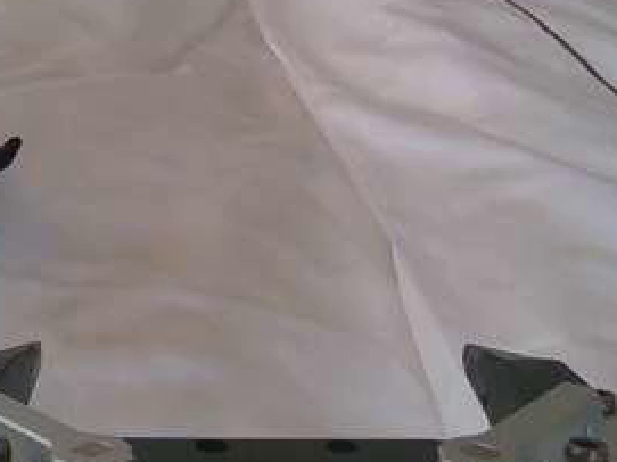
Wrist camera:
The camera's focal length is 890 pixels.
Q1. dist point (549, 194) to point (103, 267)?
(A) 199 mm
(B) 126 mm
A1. (A) 199 mm

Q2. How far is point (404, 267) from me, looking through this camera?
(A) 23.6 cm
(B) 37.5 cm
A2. (B) 37.5 cm

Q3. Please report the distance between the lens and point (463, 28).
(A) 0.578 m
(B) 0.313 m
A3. (A) 0.578 m

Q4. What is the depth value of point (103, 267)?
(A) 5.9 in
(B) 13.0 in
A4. (B) 13.0 in

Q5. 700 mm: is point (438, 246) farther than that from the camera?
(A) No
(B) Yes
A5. (A) No

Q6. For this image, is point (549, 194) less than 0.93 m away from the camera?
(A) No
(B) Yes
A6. (B) Yes

